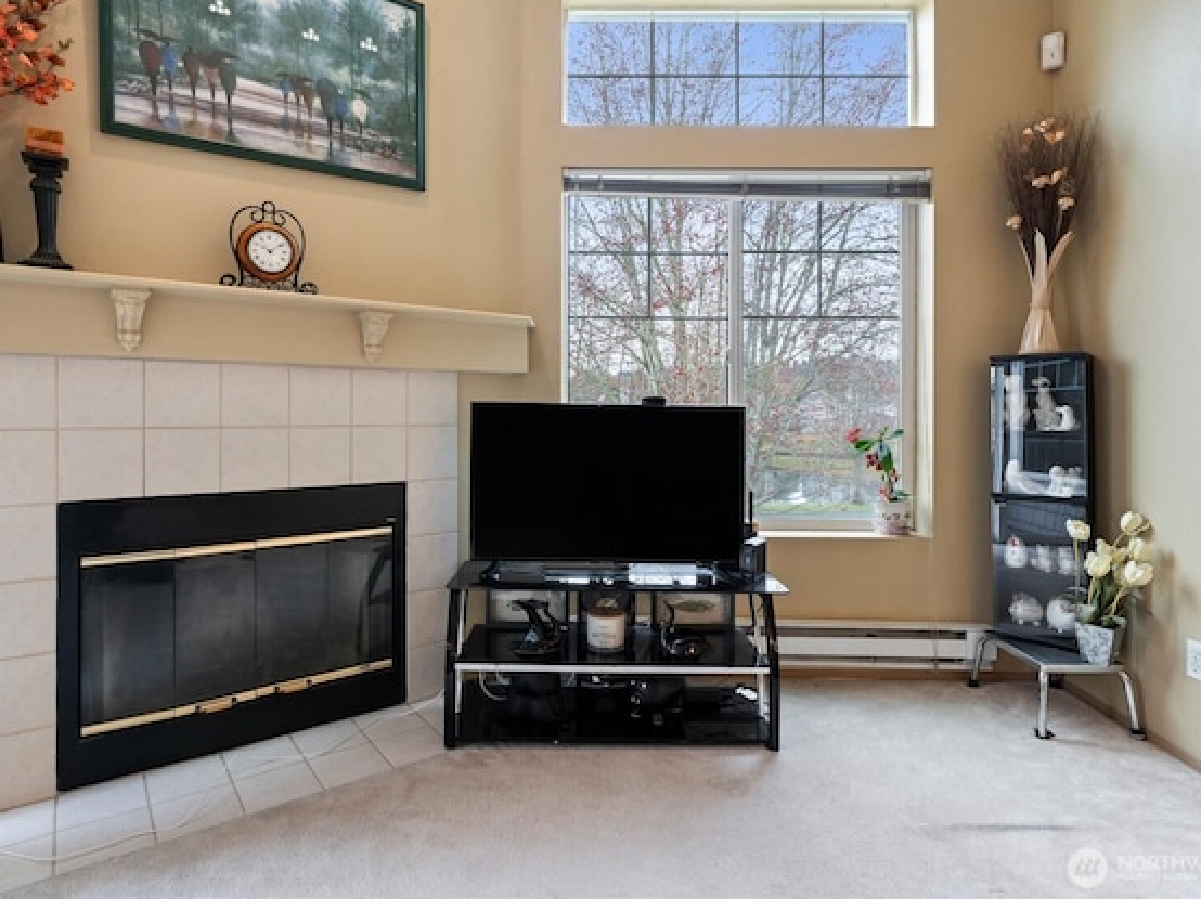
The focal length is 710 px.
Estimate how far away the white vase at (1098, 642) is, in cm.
240.4
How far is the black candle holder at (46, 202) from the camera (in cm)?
197.5
